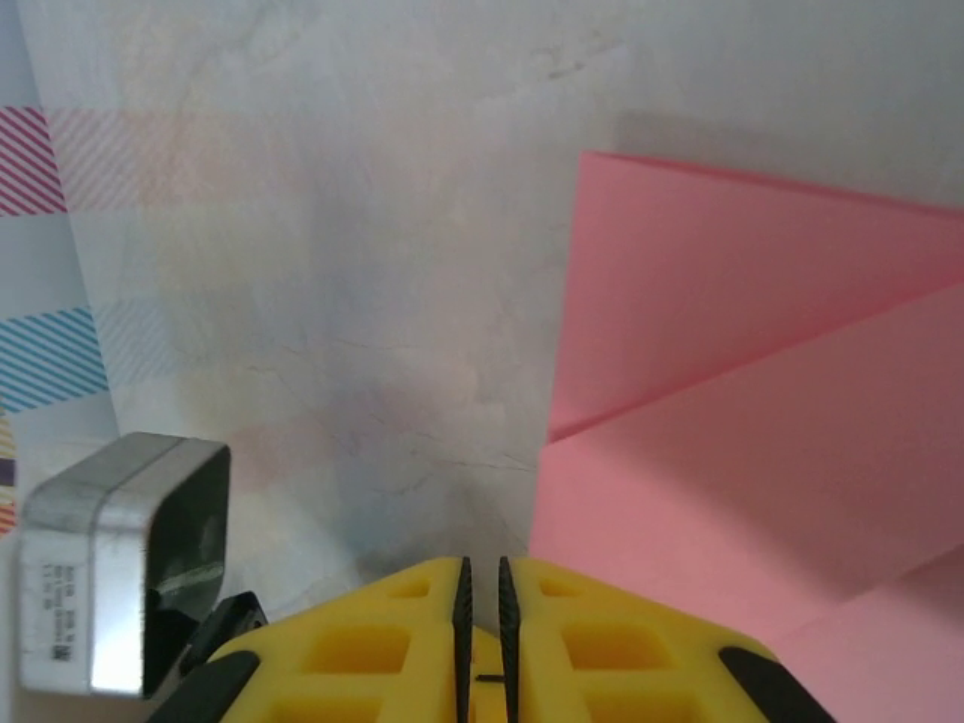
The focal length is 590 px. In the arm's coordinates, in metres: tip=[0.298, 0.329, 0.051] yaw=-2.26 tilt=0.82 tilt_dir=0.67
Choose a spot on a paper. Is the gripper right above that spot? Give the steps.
Paper: at (750, 466)
Where the gripper would land: (630, 494)
Error right in the picture ~ 0.023 m
Error up in the picture ~ 0.015 m
Picture right, in the arm's axes = (cos(yaw), sin(yaw)) = (cos(-2.26), sin(-2.26)) = (-0.636, -0.772)
Picture up, in the arm's axes = (-sin(yaw), cos(yaw)) = (0.772, -0.636)
Move = error right * picture right + error up * picture up = 0.023 * (-0.636, -0.772) + 0.015 * (0.772, -0.636) = (-0.003, -0.027) m
Target = tip + move = (0.298, 0.329) + (-0.003, -0.027) = (0.295, 0.302) m
Distance to move = sqrt((-0.003)**2 + (-0.027)**2) = 0.027 m
Lined up (within 0.02 m)? 0.027 >= 0.02, so no
